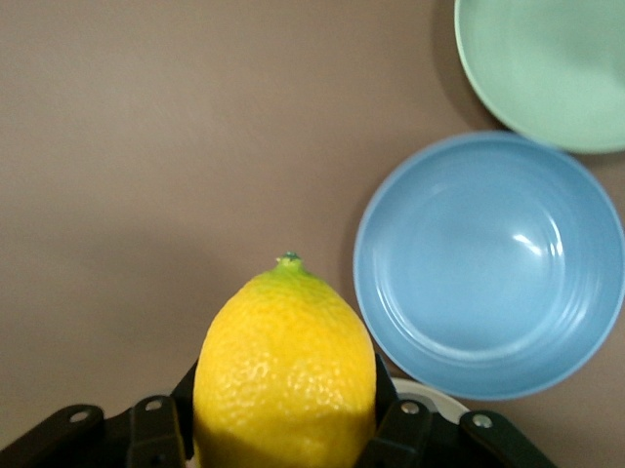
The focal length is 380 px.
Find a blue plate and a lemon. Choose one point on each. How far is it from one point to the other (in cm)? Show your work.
Blue plate: pixel (489, 263), depth ~ 29.6 cm
Lemon: pixel (285, 387), depth ~ 10.0 cm
Offset in the image plane ~ 14.6 cm
Depth offset = 29.6 - 10.0 = 19.6 cm
Total distance = sqrt(offset in the image plane**2 + depth offset**2) = sqrt(14.6**2 + 19.6**2) = 24.4 cm
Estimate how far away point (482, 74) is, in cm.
27.7
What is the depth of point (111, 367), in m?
0.321
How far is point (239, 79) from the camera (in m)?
0.303
